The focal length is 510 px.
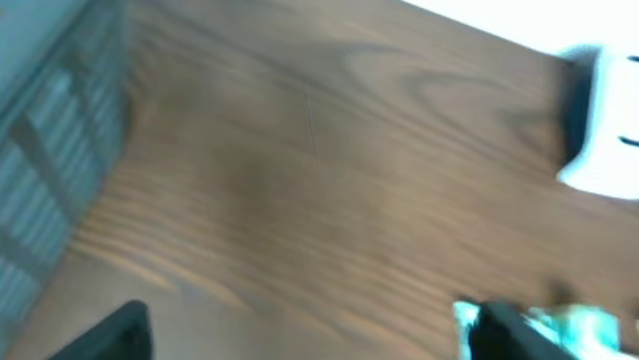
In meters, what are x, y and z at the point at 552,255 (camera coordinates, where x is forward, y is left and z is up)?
(0.479, -0.216, -0.070)

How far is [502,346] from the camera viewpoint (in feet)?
0.263

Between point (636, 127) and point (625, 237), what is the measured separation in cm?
11.2

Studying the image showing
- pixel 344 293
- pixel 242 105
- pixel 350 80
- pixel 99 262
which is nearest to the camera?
pixel 99 262

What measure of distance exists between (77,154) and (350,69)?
0.922 feet

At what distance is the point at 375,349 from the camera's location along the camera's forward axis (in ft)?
1.345

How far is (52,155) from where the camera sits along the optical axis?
9.91 inches

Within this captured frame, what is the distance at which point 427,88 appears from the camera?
1.666 ft

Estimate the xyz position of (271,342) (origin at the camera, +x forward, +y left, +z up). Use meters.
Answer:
(0.392, 0.037, -0.123)

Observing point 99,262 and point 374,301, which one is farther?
point 374,301

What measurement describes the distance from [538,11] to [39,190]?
480mm

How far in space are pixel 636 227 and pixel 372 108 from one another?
291 millimetres

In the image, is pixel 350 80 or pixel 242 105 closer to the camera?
pixel 242 105

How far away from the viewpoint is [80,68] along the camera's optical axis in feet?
0.760

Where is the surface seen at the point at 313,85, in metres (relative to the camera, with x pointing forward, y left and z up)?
(0.477, 0.006, 0.090)

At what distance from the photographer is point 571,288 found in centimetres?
47.1

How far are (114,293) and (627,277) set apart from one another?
458 mm

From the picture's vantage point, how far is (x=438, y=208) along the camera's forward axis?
0.466 meters

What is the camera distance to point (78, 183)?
1.069 feet

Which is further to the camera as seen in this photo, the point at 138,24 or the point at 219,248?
the point at 138,24

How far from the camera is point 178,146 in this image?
42.5 centimetres

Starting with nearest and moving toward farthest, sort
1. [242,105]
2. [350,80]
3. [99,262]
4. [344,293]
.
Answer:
1. [99,262]
2. [344,293]
3. [242,105]
4. [350,80]

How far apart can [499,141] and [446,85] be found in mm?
77
